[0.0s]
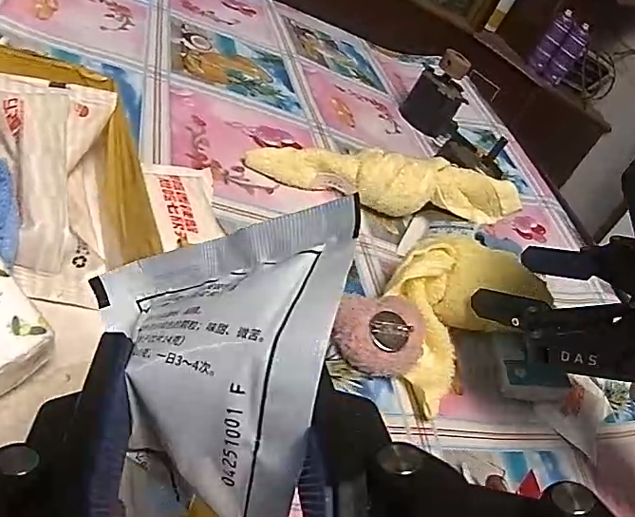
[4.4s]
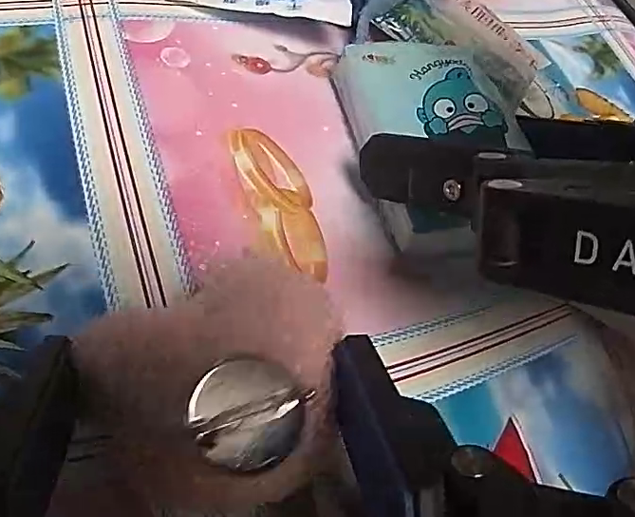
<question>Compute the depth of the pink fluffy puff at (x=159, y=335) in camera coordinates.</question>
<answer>109 millimeters</answer>
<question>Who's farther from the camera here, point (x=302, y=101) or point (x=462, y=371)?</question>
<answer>Point (x=302, y=101)</answer>
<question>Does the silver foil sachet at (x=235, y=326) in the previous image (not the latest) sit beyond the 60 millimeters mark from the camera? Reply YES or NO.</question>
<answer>YES</answer>
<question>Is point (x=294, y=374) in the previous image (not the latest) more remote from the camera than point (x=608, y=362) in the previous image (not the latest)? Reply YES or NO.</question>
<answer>NO</answer>
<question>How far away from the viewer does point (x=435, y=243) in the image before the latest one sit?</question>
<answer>376 millimeters</answer>
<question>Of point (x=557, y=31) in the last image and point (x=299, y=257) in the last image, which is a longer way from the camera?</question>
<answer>Point (x=557, y=31) in the last image</answer>
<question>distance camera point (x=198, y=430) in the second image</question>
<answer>104 millimeters</answer>
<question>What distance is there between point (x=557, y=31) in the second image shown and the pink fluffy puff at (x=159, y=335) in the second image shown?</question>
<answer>292 millimeters</answer>
